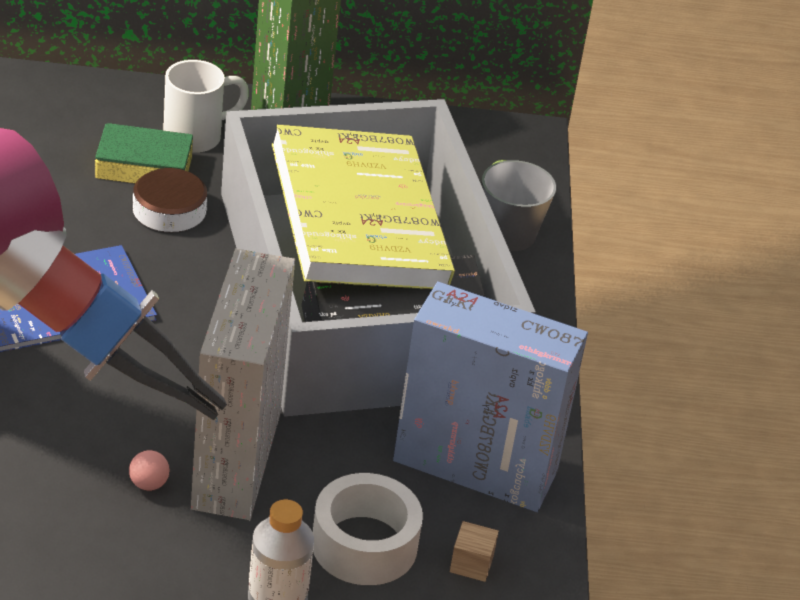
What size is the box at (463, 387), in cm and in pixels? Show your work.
Real size ≈ 16.9 cm
Opposite edges: (407, 369), (567, 423)
Apparent size = √((567 − 407)² + (423 − 369)²) = 169 px
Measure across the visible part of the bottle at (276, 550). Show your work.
Real size ≈ 5.6 cm
Opposite edges: (252, 548), (312, 553)
Apparent size = √((312 − 252)² + (553 − 548)²) = 60 px
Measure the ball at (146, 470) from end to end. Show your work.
Real size ≈ 3.9 cm
Opposite edges: (129, 470), (168, 470)
Apparent size = 168 − 129 = 39 px
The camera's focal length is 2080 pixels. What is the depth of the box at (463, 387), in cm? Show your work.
Depth = focal length × real size ÷ apparent size = 2080 × 16.9 ÷ 169 = 208.0 cm
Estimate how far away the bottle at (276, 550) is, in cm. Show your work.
Depth = focal length × real size ÷ apparent size = 2080 × 5.6 ÷ 60 = 194.1 cm
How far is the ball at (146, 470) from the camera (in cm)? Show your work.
Depth = focal length × real size ÷ apparent size = 2080 × 3.9 ÷ 39 = 208.0 cm
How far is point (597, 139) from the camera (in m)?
4.034
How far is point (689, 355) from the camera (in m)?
3.583
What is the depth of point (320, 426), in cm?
218.7
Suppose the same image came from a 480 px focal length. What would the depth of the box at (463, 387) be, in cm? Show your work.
Depth = focal length × real size ÷ apparent size = 480 × 16.9 ÷ 169 = 48.0 cm
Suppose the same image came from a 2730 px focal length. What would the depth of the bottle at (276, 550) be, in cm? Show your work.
Depth = focal length × real size ÷ apparent size = 2730 × 5.6 ÷ 60 = 254.8 cm
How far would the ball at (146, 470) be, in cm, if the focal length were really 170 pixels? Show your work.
Depth = focal length × real size ÷ apparent size = 170 × 3.9 ÷ 39 = 17.0 cm
